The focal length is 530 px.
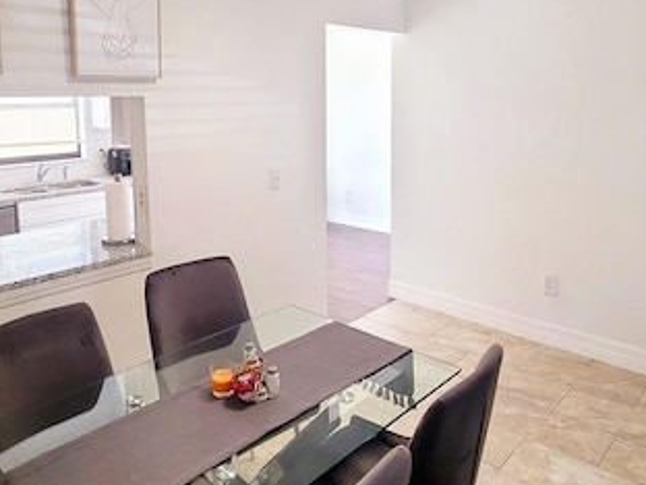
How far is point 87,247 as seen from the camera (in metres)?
2.54

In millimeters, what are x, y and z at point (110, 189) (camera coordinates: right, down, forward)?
(-1067, -278, 2591)

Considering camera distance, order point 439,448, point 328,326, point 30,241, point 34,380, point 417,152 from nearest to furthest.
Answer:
1. point 439,448
2. point 34,380
3. point 328,326
4. point 30,241
5. point 417,152

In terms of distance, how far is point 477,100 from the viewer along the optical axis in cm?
353

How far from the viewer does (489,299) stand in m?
3.85

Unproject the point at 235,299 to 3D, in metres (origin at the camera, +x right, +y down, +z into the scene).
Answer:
(-0.38, 0.22, 2.33)

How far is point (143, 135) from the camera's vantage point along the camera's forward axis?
94.6 inches

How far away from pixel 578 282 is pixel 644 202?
2.08 ft

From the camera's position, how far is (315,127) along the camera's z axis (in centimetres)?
322

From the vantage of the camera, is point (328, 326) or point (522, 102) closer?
point (328, 326)

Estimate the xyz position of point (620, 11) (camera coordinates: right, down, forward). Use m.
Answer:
(1.66, -1.31, 2.88)

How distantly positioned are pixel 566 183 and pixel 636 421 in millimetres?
1308

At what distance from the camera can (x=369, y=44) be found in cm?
581

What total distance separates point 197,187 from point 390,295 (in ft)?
7.04

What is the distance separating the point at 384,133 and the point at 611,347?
3.41m

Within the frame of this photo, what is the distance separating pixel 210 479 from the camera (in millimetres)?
1451

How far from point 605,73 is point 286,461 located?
273cm

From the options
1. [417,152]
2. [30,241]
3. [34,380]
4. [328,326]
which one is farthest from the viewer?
[417,152]

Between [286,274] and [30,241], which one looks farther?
[286,274]

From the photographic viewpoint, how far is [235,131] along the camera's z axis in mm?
2762

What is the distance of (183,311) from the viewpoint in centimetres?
216

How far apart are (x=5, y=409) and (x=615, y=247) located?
10.3 ft
